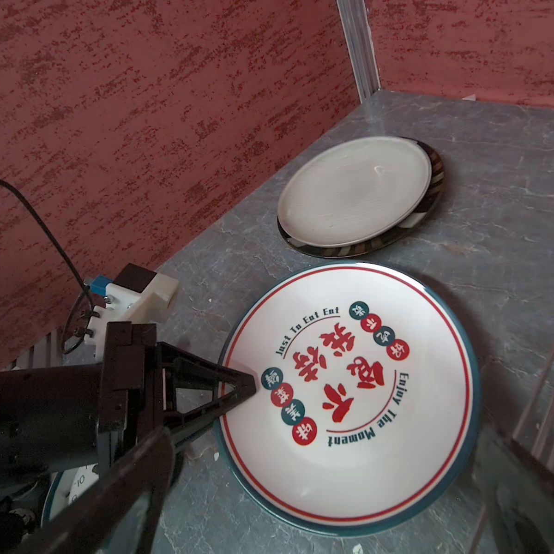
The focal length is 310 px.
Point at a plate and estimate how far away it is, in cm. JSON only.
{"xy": [354, 191], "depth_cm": 42.4}
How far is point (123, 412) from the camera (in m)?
0.17
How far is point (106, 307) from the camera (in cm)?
24.9
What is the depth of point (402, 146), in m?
0.42
